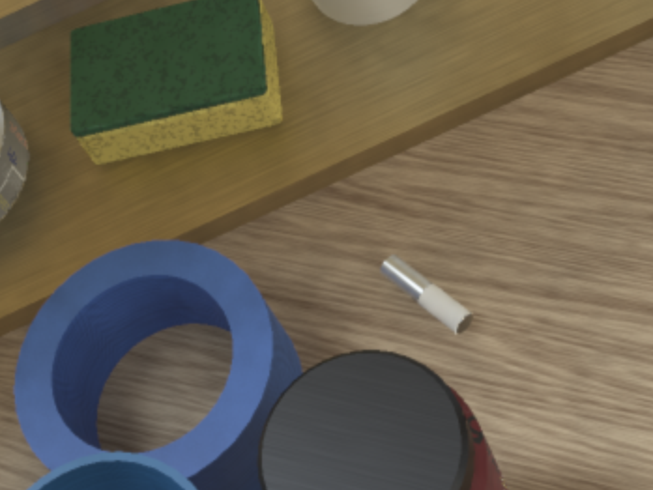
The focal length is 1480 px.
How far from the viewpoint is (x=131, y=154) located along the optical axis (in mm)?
671

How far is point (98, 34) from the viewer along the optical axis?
0.68 meters

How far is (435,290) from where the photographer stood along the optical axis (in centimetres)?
61.0

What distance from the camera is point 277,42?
2.250 ft

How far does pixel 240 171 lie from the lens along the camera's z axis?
0.66 metres

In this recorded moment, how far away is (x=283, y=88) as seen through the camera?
2.206 feet

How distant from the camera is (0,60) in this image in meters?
0.72
